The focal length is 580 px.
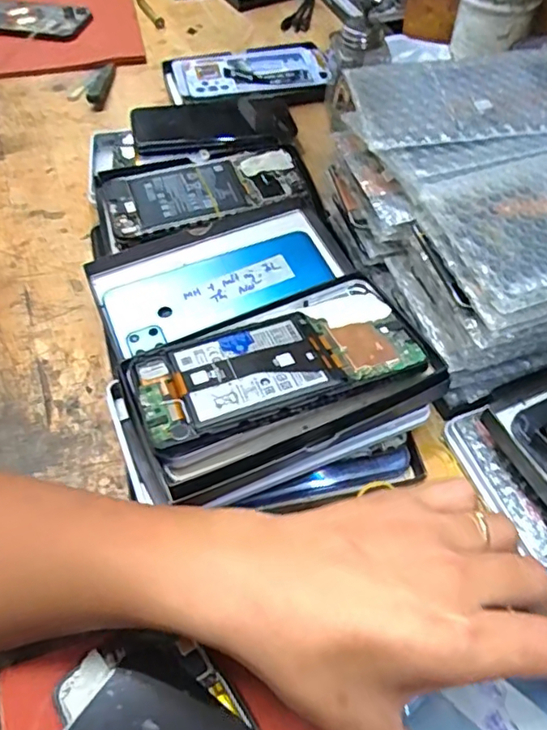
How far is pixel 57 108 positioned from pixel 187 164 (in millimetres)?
197

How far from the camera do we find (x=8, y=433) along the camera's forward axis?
373 mm

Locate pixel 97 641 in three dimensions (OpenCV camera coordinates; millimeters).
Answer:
(-90, 141, 301)

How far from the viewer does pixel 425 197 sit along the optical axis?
0.330 meters

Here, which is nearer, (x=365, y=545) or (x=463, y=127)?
(x=365, y=545)

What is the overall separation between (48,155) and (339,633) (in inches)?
19.17

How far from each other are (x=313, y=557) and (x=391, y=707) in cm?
6.3

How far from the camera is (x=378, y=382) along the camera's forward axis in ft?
1.056

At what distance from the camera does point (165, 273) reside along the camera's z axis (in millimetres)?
420

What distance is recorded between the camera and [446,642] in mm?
220

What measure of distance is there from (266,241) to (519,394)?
0.207 metres

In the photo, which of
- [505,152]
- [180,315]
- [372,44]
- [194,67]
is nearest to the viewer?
[505,152]

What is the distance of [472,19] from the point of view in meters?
0.527

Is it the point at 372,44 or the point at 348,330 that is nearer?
the point at 348,330

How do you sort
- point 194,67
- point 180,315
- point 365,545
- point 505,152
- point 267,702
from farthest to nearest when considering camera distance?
point 194,67, point 180,315, point 505,152, point 267,702, point 365,545

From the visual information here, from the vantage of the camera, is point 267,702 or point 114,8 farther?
point 114,8

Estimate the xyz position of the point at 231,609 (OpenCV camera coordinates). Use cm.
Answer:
(-1.6, 9.4, 22.9)

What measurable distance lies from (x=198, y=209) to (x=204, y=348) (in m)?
0.157

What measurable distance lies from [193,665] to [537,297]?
0.252 metres

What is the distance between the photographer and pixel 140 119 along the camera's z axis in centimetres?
53.5

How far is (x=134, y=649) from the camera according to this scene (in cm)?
29.7

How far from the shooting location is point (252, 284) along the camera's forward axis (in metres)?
0.415

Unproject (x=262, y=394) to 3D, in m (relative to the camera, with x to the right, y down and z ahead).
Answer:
(-0.006, 0.016, 0.318)
